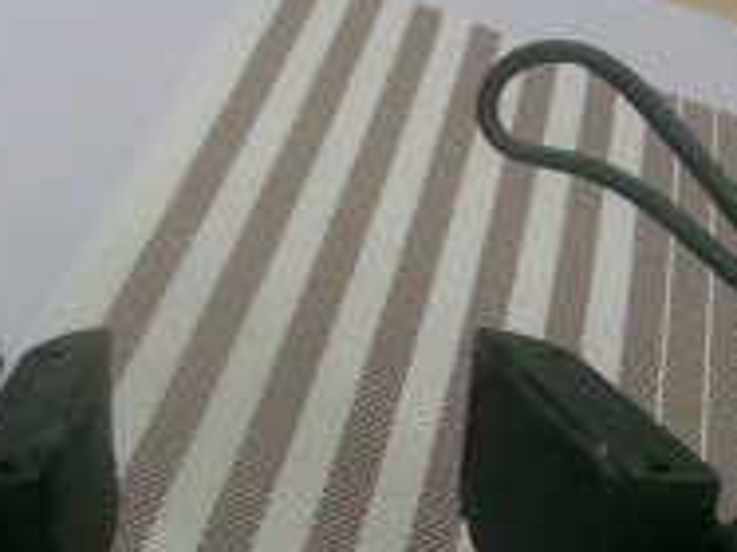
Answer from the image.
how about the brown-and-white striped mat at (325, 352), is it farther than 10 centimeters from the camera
Yes

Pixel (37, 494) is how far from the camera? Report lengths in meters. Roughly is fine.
I'd estimate 0.07 meters.

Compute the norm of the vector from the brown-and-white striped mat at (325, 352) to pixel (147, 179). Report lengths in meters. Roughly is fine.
I'd say 0.07 meters.

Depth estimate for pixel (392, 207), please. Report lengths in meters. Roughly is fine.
It's roughly 0.27 meters from the lens.

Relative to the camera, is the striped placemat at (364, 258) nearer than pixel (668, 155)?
Yes

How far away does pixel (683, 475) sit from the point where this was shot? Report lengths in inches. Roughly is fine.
Maybe 3 inches.

